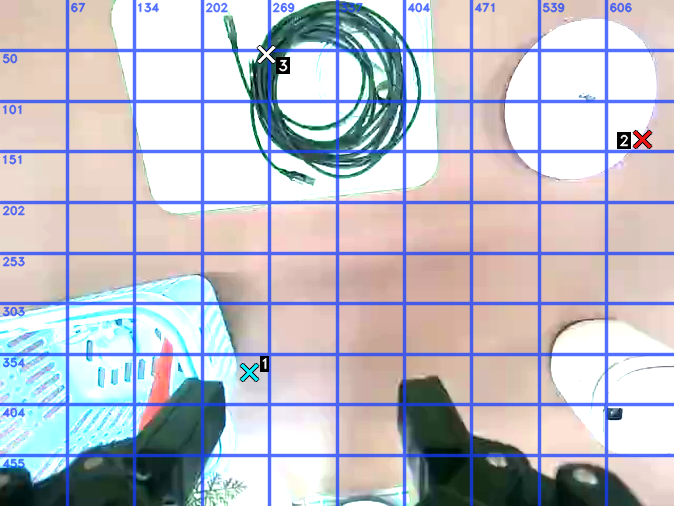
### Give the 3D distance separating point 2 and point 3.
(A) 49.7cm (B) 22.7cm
A

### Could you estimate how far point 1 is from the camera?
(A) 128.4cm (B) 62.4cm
B

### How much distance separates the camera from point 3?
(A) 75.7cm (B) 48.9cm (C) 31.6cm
B

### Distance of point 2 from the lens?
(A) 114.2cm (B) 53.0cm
B

